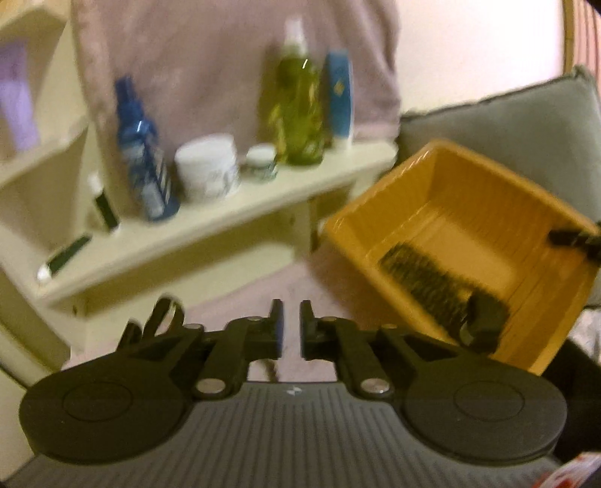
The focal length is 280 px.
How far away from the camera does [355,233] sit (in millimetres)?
316

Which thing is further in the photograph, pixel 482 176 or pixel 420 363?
pixel 482 176

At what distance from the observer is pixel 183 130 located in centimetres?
26.3

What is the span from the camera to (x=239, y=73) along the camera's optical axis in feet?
0.85

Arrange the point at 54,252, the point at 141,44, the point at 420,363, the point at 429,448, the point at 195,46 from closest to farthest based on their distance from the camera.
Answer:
the point at 429,448
the point at 420,363
the point at 141,44
the point at 195,46
the point at 54,252

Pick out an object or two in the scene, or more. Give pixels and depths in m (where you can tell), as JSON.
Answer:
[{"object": "necklace", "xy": [425, 278]}, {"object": "tray", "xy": [443, 176], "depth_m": 0.328}]

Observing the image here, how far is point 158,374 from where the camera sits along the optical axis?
0.06m

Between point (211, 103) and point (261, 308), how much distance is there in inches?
8.79

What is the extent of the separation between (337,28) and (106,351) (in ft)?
1.53

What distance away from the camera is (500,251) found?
0.26 m

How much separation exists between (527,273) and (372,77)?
324 millimetres

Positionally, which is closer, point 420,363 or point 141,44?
point 420,363

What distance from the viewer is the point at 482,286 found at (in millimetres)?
246

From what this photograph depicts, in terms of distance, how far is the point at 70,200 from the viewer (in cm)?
24.1

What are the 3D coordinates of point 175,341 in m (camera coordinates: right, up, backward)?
(-0.038, -0.033, -0.080)

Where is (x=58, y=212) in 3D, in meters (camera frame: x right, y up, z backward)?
(-0.271, 0.031, -0.237)

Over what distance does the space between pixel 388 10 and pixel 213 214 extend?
0.37 metres

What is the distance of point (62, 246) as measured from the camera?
25.5 centimetres
